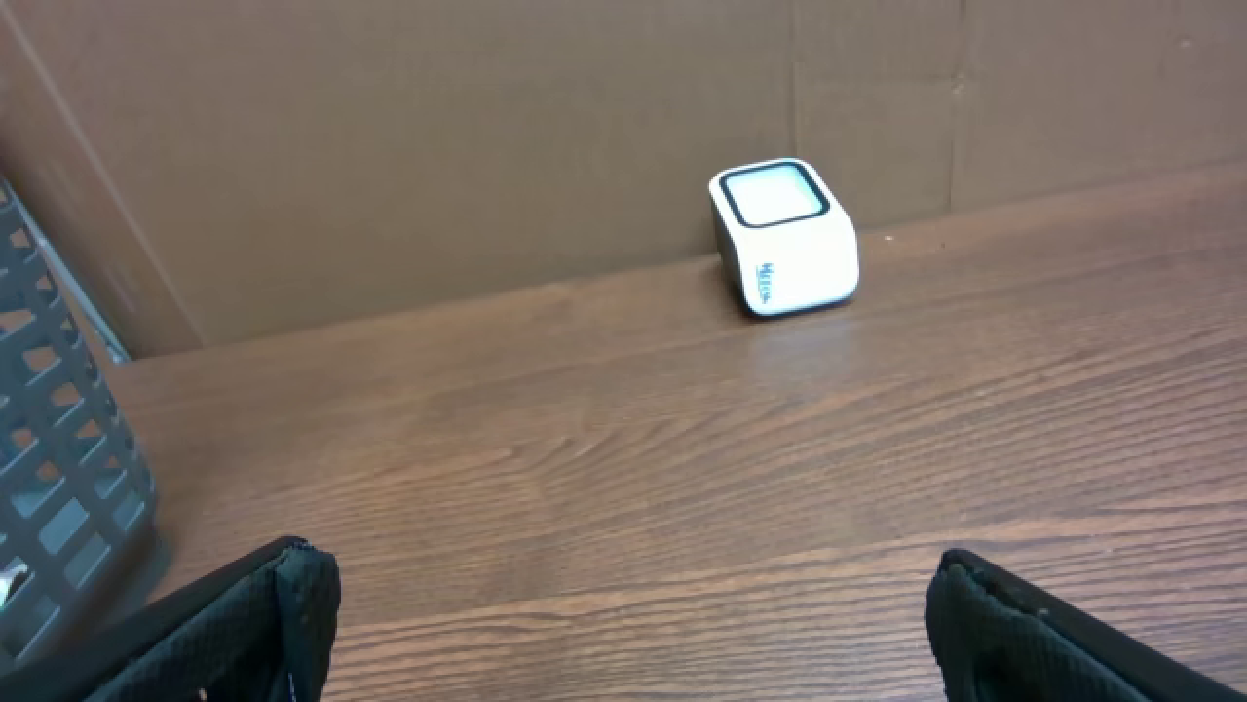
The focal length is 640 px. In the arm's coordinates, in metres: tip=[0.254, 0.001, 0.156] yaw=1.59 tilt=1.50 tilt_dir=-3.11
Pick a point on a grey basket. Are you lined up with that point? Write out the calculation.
Grey basket: at (71, 529)
Going straight down, the gripper lands: below the picture
Gap right in the picture ≈ -0.280 m
Gap up in the picture ≈ 0.145 m
Picture right, in the arm's axes = (cos(yaw), sin(yaw)) = (cos(1.59), sin(1.59)) = (-0.019, 1.000)
Picture up, in the arm's axes = (-sin(yaw), cos(yaw)) = (-1.000, -0.019)
Move = gap right * picture right + gap up * picture up = -0.280 * (-0.019, 1.000) + 0.145 * (-1.000, -0.019) = (-0.140, -0.283) m
Target = tip + move = (0.254, 0.001) + (-0.140, -0.283) = (0.114, -0.282) m
Length of the move = sqrt((-0.140)^2 + (-0.283)^2) = 0.316 m
Lined up (within 0.02 m)? 0.316 >= 0.02, so no
